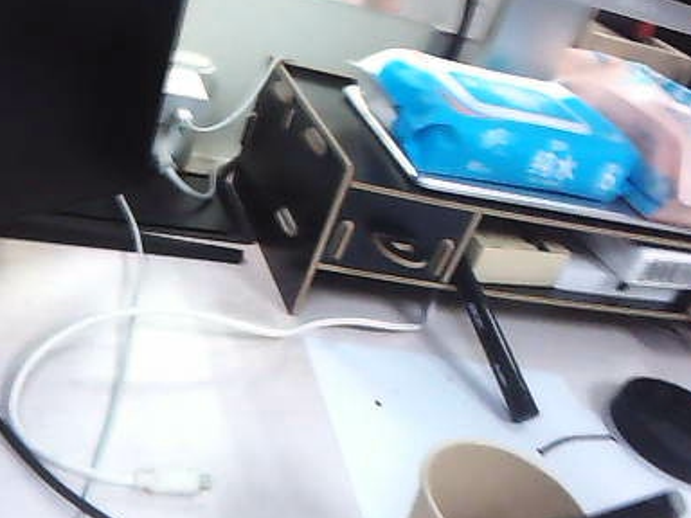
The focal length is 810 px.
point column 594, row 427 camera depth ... 593 millimeters
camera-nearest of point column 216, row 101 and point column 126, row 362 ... point column 126, row 362
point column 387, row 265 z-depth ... 575 millimeters
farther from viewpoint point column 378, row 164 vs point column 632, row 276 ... point column 632, row 276
